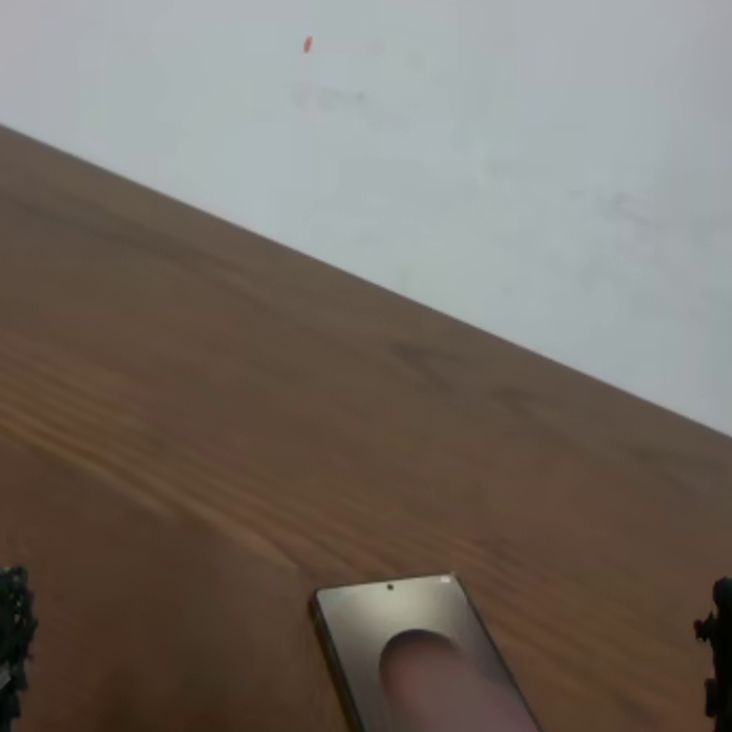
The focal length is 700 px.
To reach the phone, the hand has to go right.
Looking through the wrist camera, the vertical separation between the gripper's forward line and the phone is 17.1 centimeters down.
The approach-axis offset between the TCP and the phone is 12.4 centimeters.
